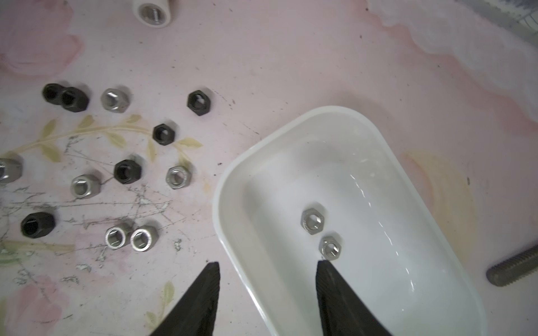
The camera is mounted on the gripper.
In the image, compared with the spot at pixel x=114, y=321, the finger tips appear higher.
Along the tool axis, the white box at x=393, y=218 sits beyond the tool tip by 0.097 m.
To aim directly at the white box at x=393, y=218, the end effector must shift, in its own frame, down.
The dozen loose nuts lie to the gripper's left.
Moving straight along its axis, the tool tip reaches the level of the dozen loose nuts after 0.135 m.
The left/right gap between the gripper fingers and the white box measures 0.136 m to the right.
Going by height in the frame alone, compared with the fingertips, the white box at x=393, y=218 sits higher.
